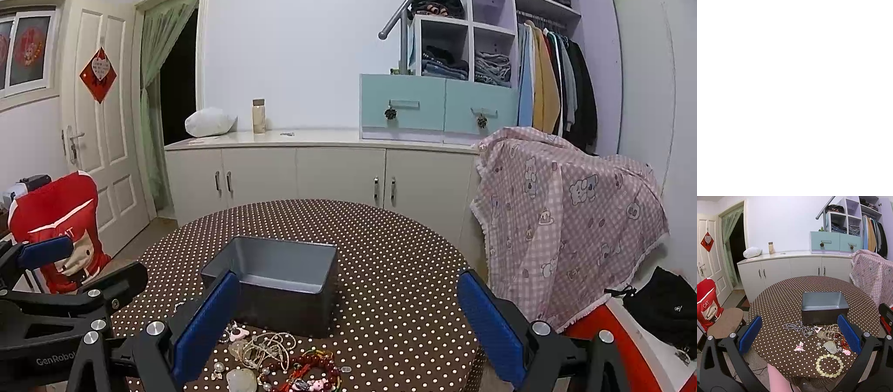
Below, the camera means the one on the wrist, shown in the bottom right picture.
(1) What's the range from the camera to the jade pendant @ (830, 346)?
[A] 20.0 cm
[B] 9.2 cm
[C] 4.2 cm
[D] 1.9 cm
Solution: [A]
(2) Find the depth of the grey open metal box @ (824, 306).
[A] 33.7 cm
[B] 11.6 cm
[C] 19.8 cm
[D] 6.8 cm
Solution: [A]
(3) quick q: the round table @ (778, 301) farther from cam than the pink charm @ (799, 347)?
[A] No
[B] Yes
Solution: [B]
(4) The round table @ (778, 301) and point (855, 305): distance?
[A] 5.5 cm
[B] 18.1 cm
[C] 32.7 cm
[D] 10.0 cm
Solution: [C]
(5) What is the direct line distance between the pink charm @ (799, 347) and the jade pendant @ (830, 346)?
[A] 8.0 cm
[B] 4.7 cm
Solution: [A]
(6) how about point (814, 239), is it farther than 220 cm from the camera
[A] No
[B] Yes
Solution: [A]
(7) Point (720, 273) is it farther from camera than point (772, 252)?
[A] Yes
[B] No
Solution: [A]
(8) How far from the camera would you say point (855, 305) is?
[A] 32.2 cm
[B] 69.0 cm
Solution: [A]
